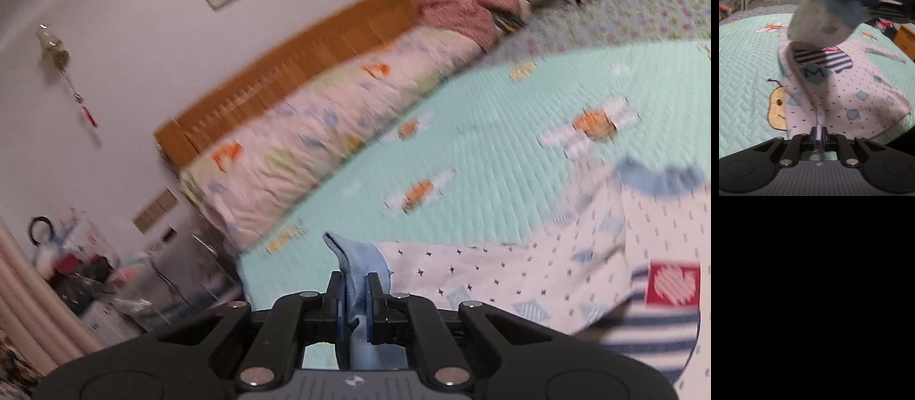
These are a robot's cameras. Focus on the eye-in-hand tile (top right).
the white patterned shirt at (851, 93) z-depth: 9.0 inches
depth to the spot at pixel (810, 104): 7.5 inches
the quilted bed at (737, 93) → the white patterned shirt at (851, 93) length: 9.3 inches
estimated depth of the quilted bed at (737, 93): 7.4 inches
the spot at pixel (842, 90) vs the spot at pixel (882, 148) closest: the spot at pixel (882, 148)
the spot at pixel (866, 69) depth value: 11.8 inches
